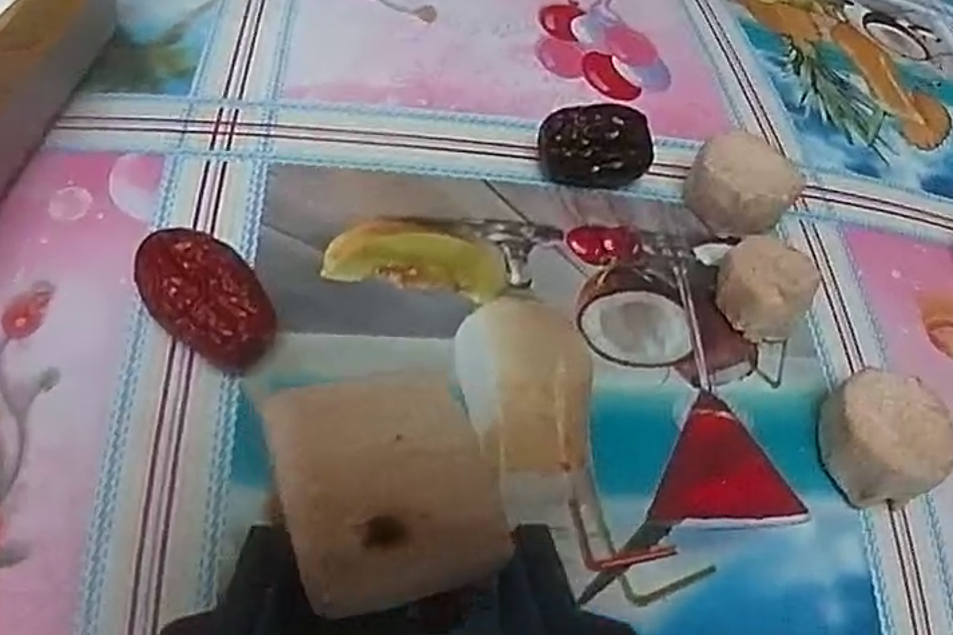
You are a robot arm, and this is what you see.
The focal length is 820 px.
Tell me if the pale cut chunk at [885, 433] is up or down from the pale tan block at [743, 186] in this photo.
down
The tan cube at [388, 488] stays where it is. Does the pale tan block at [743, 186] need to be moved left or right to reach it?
left
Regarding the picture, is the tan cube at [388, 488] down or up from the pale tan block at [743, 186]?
down
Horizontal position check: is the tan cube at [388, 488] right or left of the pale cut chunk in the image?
left
